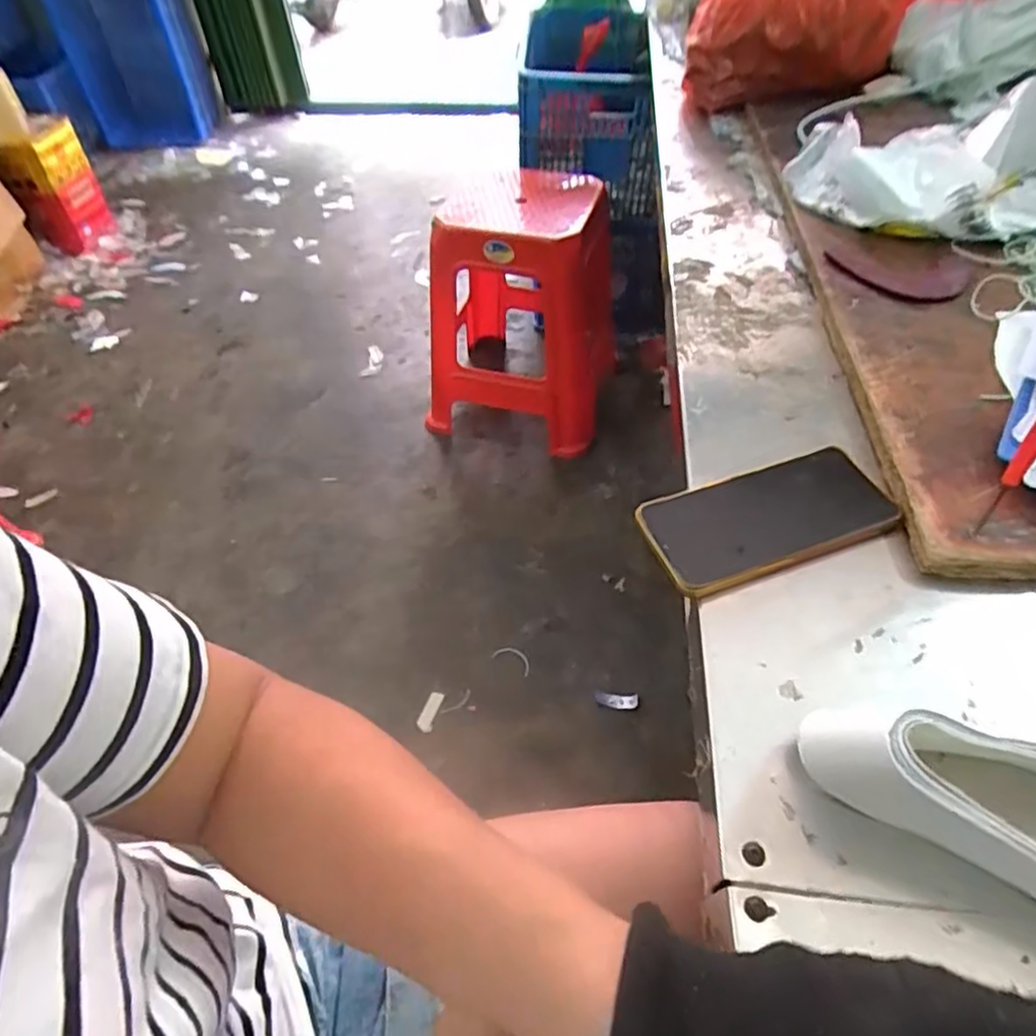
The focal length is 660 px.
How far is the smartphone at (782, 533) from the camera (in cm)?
43.6
